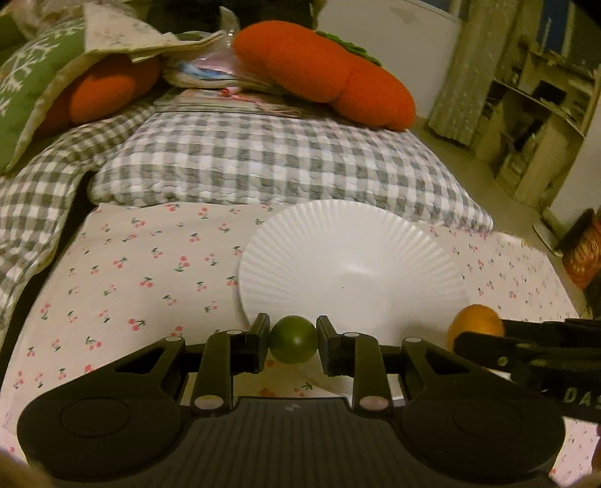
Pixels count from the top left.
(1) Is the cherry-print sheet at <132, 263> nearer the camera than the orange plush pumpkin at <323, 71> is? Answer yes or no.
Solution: yes
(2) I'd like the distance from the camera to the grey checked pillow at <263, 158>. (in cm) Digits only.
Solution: 32.1
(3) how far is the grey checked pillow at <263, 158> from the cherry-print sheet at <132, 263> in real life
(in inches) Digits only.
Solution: 7.6
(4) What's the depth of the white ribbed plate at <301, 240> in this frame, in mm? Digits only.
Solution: 269
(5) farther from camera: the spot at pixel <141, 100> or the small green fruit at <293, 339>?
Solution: spot at pixel <141, 100>
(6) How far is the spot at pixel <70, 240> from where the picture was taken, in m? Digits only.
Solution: 0.260
